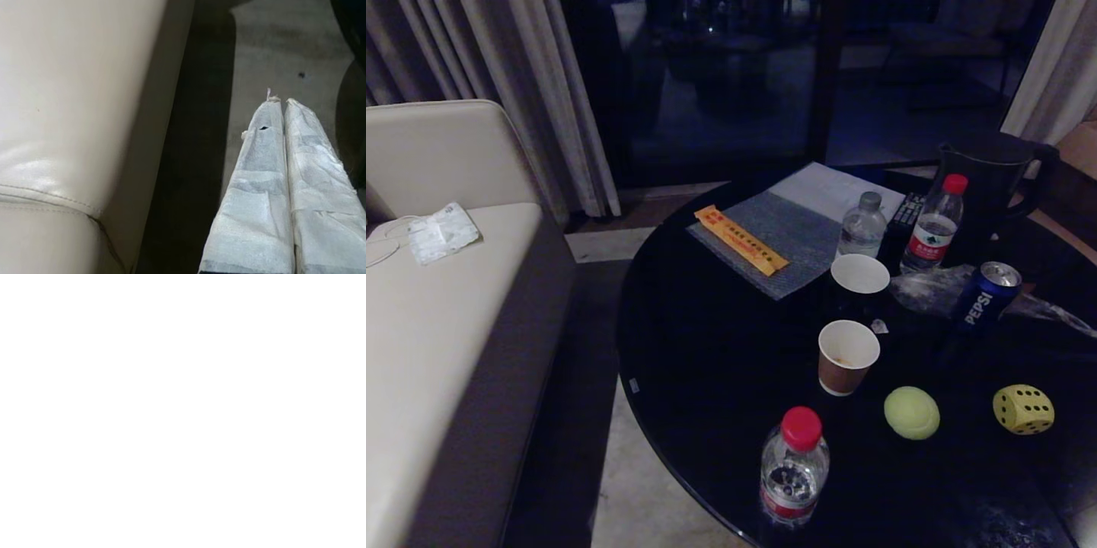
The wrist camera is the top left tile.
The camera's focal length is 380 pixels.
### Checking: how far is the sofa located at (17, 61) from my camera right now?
It's 433mm away.

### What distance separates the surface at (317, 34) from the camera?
It's 1124mm away.

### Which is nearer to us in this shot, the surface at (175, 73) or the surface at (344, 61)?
Should be the surface at (175, 73).

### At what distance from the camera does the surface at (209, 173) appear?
Looks like 844mm.

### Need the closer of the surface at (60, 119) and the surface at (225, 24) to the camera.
The surface at (60, 119) is the nearer one.

